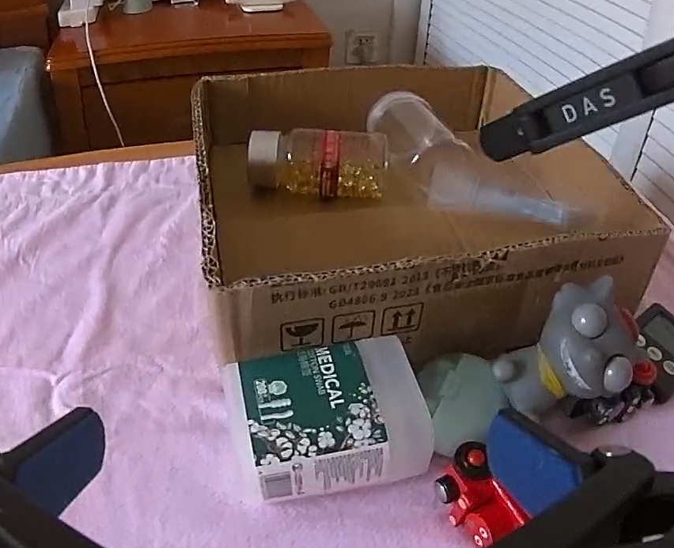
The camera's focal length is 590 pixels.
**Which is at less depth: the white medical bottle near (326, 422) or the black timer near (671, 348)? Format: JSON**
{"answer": "white medical bottle"}

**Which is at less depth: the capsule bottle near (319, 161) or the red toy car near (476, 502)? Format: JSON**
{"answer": "red toy car"}

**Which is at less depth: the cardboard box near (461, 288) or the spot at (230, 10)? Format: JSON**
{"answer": "cardboard box near (461, 288)"}

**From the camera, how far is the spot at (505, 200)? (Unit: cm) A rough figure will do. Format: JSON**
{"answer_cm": 39}

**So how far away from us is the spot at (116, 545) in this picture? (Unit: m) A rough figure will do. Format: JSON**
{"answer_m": 0.22}

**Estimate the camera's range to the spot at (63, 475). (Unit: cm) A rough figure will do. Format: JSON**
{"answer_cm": 11}

